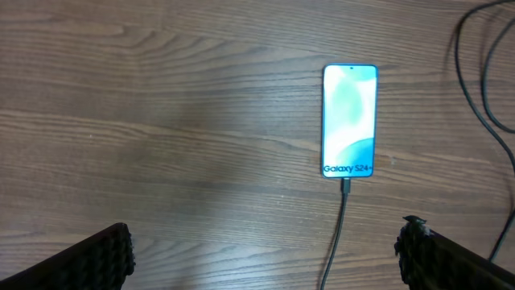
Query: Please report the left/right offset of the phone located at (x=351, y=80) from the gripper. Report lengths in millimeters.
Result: right by 127 mm
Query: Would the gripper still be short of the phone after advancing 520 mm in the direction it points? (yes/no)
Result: no
